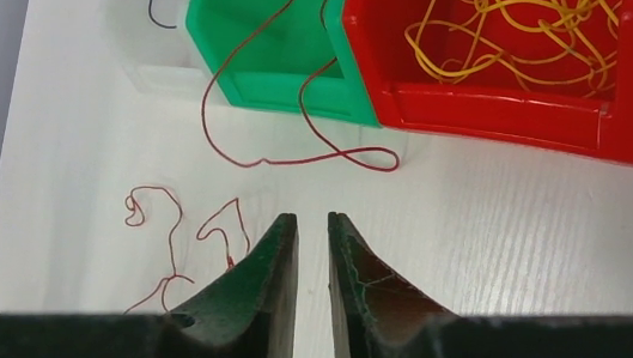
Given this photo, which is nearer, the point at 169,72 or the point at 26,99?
the point at 169,72

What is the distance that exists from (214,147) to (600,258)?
273 mm

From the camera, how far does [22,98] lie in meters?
0.661

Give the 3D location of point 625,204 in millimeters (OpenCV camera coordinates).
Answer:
(133, 11, 222)

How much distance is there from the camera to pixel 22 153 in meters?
0.641

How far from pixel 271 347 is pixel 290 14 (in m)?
0.313

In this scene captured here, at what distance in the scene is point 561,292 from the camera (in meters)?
0.235

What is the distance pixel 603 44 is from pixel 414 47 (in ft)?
0.270

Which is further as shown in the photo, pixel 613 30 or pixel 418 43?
pixel 418 43

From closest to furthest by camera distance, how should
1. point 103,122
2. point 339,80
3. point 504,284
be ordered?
point 504,284 < point 339,80 < point 103,122

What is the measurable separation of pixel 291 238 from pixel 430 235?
0.171 meters

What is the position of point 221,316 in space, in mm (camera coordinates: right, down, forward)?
(-14, 20, 76)

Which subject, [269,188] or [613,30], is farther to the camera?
[269,188]

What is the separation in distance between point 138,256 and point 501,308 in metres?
0.318

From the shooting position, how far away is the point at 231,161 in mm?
386

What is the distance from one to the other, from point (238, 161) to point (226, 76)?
0.251 ft

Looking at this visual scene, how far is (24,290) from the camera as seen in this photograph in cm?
59.5

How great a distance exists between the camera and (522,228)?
0.815ft

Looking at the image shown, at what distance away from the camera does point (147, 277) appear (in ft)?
1.442

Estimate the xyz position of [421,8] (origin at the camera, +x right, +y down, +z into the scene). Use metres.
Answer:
(0.053, -0.086, 0.257)

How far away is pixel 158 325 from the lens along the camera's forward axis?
0.036m

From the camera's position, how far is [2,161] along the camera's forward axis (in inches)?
26.65

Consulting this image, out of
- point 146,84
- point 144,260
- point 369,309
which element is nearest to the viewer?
point 369,309
